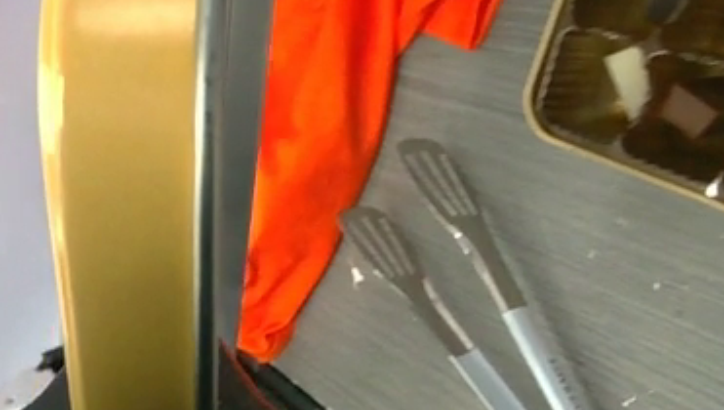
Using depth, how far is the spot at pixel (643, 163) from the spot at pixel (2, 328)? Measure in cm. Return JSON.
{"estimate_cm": 71.0}
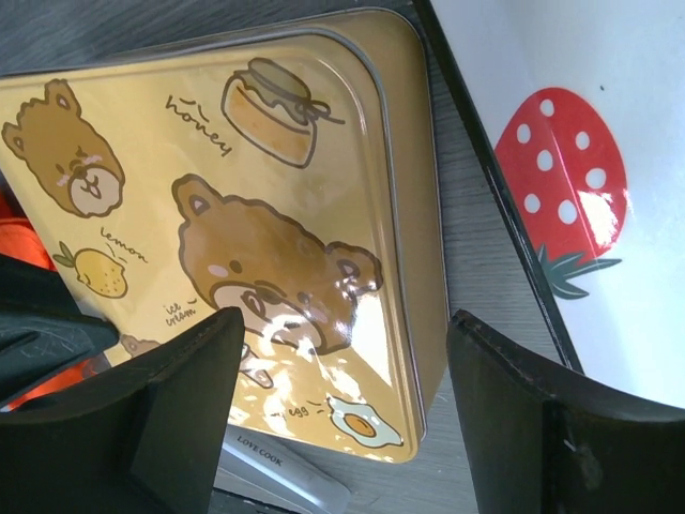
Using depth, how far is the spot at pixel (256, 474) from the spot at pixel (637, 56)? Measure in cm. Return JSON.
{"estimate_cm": 35.8}
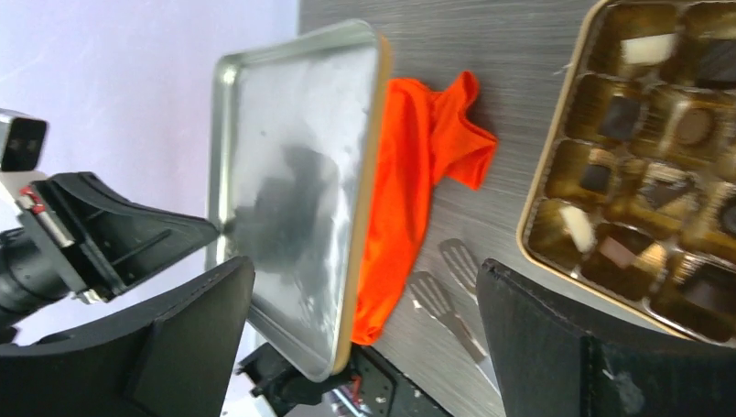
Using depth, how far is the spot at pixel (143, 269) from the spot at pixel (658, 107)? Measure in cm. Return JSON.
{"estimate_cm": 37.8}
